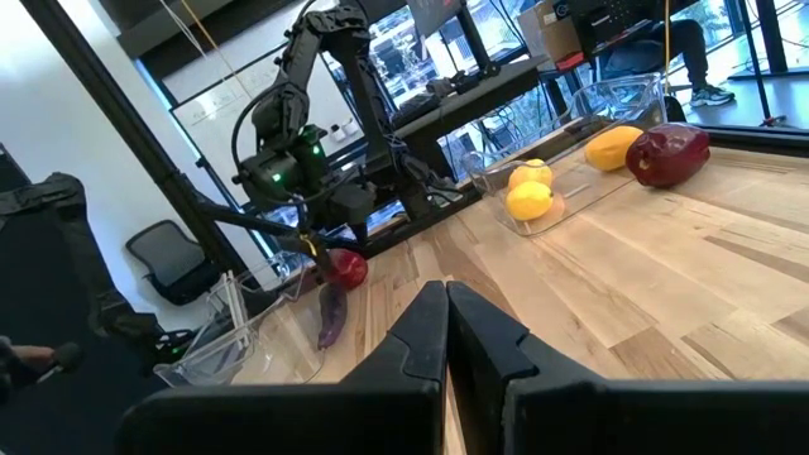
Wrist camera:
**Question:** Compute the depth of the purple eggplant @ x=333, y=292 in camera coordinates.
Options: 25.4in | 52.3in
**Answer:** 25.4in

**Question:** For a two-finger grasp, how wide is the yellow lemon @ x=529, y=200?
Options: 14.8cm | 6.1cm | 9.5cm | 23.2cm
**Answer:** 6.1cm

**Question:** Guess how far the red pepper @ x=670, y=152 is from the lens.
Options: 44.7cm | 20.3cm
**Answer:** 44.7cm

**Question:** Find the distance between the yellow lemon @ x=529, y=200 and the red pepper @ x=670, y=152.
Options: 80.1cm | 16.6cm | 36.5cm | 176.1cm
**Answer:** 16.6cm

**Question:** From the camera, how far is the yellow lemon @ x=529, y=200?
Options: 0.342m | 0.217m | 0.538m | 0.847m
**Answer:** 0.538m

